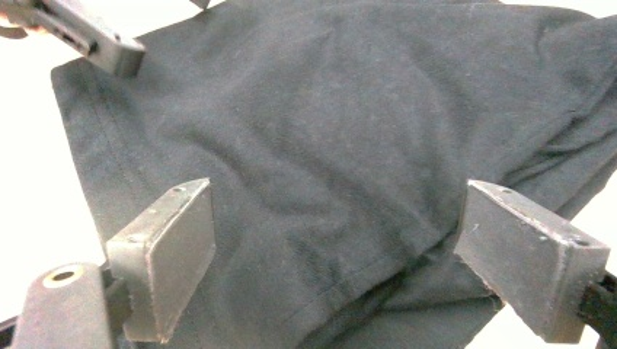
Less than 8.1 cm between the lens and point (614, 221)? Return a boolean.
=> False
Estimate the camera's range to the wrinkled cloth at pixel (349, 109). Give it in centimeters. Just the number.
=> 16.2
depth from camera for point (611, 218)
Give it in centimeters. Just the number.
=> 13.7
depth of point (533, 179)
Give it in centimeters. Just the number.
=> 12.8
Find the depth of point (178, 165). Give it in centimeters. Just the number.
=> 15.4
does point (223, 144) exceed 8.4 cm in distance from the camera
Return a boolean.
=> True
